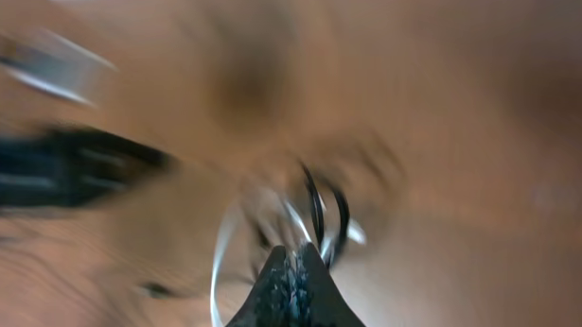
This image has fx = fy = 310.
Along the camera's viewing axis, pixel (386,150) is 0.37 meters out.
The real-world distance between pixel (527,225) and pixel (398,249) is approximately 0.13 meters.
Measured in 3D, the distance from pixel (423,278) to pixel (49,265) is 0.63 meters.
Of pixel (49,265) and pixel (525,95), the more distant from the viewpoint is pixel (49,265).
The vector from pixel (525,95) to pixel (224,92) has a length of 0.39 meters.
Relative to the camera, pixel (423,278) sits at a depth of 0.34 meters.
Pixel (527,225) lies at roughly 0.31 meters from the camera.
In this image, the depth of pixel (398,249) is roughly 0.35 meters.
